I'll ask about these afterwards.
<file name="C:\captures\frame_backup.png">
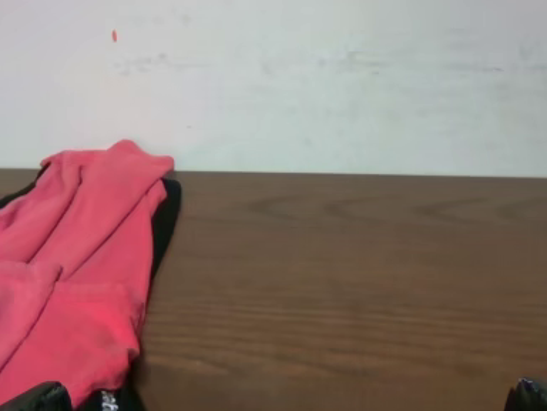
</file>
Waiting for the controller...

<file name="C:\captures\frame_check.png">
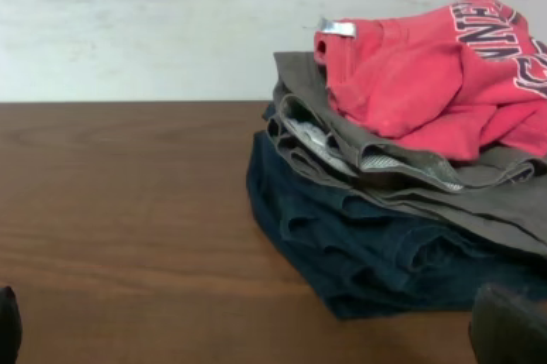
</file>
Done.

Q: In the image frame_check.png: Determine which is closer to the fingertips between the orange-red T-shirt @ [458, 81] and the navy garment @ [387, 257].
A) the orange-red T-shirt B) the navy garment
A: B)
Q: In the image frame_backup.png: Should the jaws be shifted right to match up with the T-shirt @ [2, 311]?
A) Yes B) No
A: B)
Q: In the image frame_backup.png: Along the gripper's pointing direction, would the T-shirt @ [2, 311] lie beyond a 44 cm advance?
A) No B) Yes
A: A)
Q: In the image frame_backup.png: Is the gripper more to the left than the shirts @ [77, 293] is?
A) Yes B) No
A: B)
